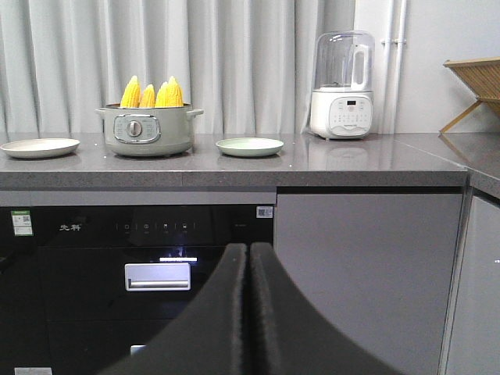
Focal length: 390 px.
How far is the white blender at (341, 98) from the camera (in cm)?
133.2
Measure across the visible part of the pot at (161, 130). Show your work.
Physical size ~ 24.0 cm
Opposite edges: (104, 130), (192, 130)
Apparent size = 192 - 104 = 88 px
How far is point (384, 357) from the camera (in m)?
1.059
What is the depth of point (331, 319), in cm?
102.4
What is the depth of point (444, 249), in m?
0.976
